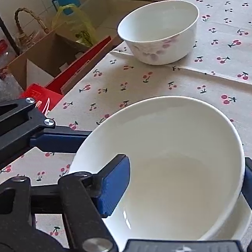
Which is farther out, the wide bowl at pixel (162, 163) or the surface at (99, 200)? Answer in JSON. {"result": "wide bowl at pixel (162, 163)"}
Which is farther out, the surface at (28, 158) or the surface at (190, 166)? Answer in JSON. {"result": "surface at (28, 158)"}
Which is farther out, the surface at (122, 234) or the surface at (117, 4)? Answer in JSON. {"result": "surface at (117, 4)"}
Which is farther out, the surface at (93, 21) or the surface at (2, 65)? Answer in JSON. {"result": "surface at (93, 21)"}
Report the point-to-point distance between the surface at (190, 166) and the wide bowl at pixel (162, 163). Report lengths in centimeters. Answer in JSON. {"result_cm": 1.9}
Roughly how far is the surface at (122, 234) from the surface at (28, 158) in the actual scene in centimeters? Answer in JSON. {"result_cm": 22.8}
Straight-line distance, the surface at (117, 4) to the surface at (2, 65) in centimeters? Answer in JSON. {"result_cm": 82.6}
